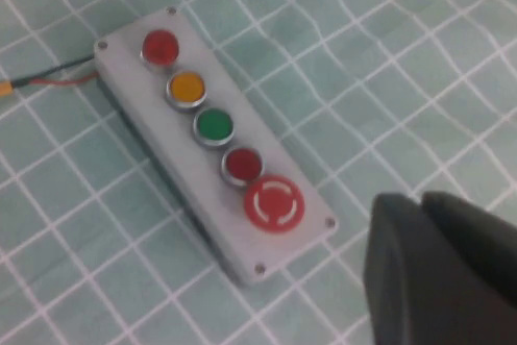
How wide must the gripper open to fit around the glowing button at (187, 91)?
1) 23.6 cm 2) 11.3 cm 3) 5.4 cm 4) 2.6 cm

4

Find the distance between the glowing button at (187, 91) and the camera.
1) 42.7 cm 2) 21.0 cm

1

